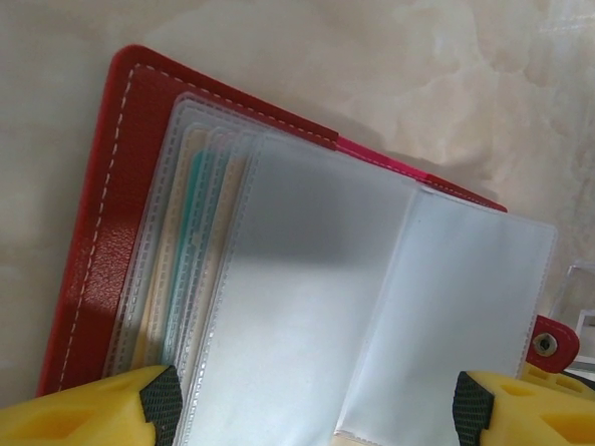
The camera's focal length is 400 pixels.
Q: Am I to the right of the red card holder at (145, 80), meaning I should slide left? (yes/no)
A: Yes.
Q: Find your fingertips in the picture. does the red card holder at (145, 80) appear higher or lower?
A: Higher.
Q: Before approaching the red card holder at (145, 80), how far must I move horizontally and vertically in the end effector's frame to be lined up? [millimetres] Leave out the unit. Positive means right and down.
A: -36, -67
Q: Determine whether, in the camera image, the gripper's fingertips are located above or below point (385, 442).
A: Above.
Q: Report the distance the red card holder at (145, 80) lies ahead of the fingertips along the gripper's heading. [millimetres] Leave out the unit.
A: 19
